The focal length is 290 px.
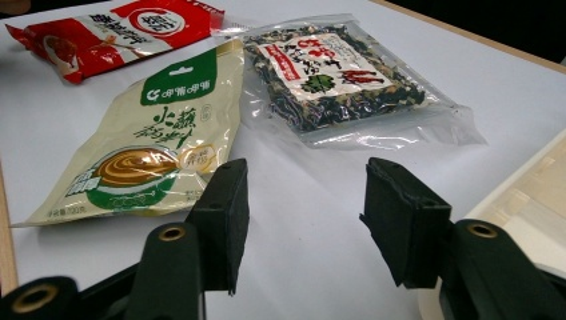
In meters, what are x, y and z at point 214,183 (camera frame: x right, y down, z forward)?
(-0.020, 0.007, 0.086)

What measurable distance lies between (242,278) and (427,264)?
0.114m

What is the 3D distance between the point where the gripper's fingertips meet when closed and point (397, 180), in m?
0.038

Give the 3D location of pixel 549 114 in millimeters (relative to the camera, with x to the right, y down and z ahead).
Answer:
(251, -43, 271)

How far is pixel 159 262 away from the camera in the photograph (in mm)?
59

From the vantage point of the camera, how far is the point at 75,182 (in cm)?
19.4

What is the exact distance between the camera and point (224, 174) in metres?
0.092

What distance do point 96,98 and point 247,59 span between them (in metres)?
0.151

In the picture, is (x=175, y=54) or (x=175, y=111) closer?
(x=175, y=111)

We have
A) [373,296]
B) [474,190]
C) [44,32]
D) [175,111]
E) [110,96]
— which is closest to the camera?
[373,296]

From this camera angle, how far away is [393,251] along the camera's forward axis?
81 mm

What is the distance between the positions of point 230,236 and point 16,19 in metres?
0.508

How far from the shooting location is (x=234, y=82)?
24.1 centimetres

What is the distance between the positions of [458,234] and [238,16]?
42.2 cm

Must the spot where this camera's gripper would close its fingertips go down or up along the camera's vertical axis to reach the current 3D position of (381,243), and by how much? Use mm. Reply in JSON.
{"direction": "down", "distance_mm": 19}

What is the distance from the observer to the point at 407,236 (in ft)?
0.238

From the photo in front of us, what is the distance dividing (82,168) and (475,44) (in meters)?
0.450

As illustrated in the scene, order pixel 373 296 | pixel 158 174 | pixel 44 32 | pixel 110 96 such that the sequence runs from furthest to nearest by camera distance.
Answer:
pixel 44 32, pixel 110 96, pixel 158 174, pixel 373 296

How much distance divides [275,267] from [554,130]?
0.903 ft

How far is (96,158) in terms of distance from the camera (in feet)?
0.678

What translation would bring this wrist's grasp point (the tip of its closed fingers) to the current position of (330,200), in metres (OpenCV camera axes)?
(0.024, 0.021, 0.087)

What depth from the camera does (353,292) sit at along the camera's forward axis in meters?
0.158

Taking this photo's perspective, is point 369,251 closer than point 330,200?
Yes

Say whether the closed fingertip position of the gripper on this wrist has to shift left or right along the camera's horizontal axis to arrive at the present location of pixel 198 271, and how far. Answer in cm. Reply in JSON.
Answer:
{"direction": "left", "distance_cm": 2.5}

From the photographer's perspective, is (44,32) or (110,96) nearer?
(110,96)

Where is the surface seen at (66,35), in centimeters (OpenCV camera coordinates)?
(-23.9, -13.8, 31.8)

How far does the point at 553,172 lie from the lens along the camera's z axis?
184mm
